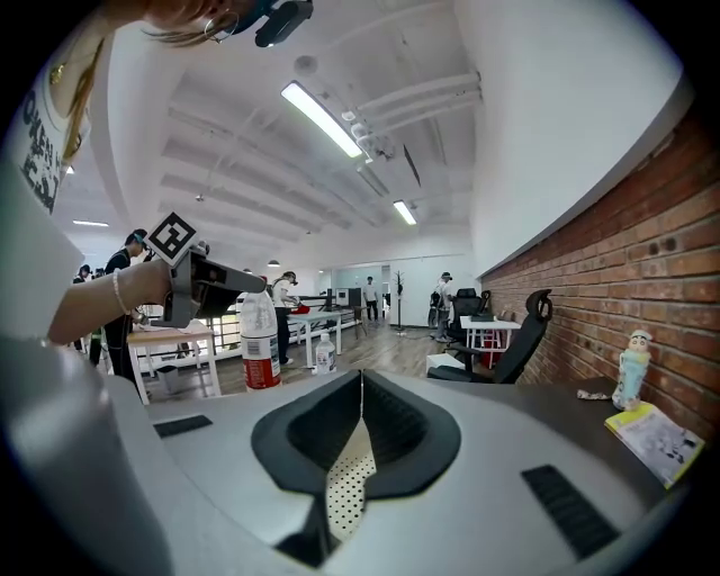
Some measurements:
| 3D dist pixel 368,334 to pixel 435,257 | 2.9 metres |
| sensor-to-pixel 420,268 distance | 4.9 metres |
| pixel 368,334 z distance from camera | 4.4 metres |
